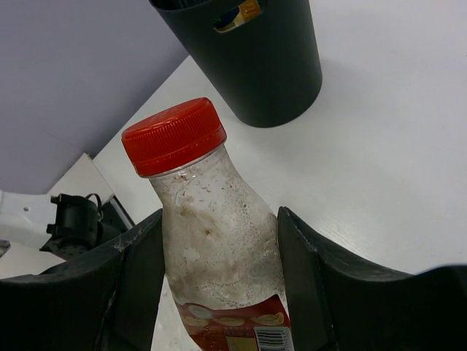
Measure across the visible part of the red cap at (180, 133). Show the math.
Actual size ~ 3.8 cm
Edges: (129, 157), (218, 117)
Size in the image = sqrt((218 - 129)**2 + (157 - 117)**2) = 98 px
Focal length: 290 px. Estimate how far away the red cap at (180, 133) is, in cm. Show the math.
Distance from the camera = focal length * actual size / size in the image = 290 * 3.8 / 98 = 11.2 cm
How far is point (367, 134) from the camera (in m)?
0.429
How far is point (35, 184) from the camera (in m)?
0.678
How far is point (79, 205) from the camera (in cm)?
44.2
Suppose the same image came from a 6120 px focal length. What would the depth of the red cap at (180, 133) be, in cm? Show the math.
Distance from the camera = focal length * actual size / size in the image = 6120 * 3.8 / 98 = 237.3 cm
